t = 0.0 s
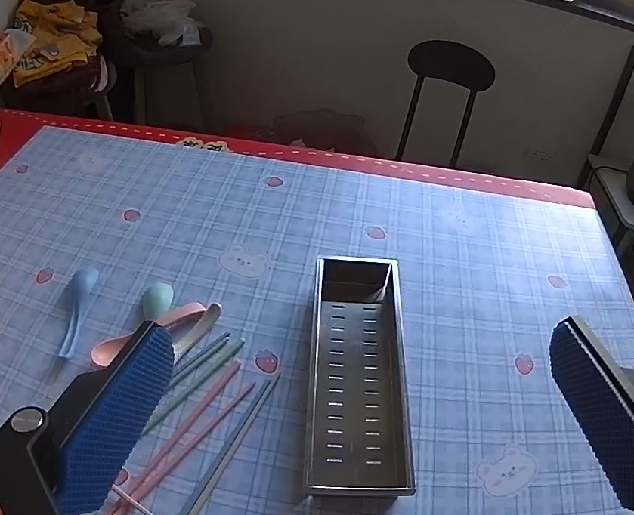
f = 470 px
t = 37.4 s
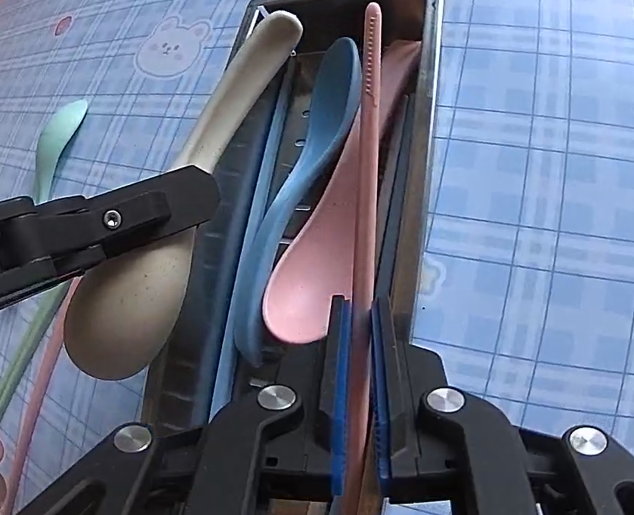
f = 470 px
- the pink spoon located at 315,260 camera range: 18 centimeters.
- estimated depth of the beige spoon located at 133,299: 14 centimeters.
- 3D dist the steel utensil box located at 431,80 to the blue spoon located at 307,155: 6 centimeters.
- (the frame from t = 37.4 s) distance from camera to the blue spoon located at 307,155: 20 centimeters.
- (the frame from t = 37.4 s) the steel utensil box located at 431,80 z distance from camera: 15 centimeters.
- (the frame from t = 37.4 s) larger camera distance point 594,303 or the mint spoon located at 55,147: The mint spoon located at 55,147.
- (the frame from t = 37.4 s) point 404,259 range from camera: 14 centimeters.
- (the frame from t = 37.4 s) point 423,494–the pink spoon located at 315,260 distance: 11 centimeters.
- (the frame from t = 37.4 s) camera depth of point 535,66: 18 centimeters.
